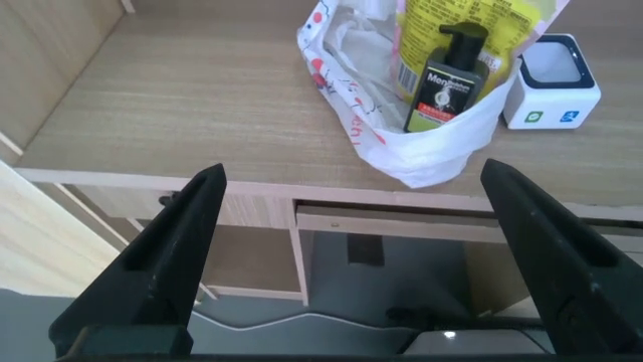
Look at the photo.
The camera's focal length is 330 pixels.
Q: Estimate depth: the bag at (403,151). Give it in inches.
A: Approximately 12 in
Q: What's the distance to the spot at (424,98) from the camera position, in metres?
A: Approximately 0.36 m
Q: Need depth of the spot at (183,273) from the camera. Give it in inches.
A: Approximately 4 in
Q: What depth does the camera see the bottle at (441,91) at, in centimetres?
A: Approximately 35 cm
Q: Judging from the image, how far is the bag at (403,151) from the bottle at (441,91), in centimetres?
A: Approximately 9 cm
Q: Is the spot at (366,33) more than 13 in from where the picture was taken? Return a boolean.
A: True
